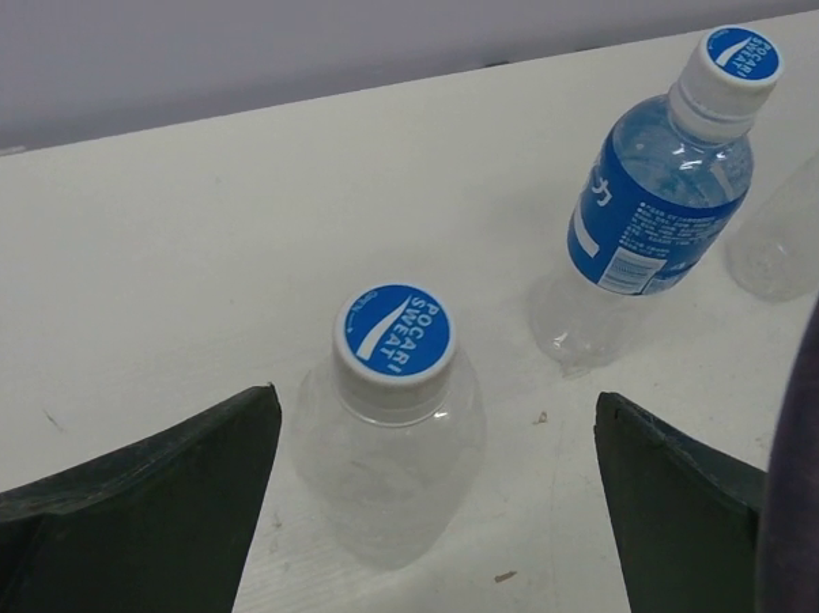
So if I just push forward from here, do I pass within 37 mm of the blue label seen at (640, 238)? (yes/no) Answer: no
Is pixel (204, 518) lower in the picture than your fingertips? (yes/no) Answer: yes
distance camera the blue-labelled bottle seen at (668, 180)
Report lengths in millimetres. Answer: ~223 mm
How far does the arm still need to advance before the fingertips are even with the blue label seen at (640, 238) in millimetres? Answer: ~105 mm
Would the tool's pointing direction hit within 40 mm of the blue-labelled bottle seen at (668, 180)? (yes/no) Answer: no
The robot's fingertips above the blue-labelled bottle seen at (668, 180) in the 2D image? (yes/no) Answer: no
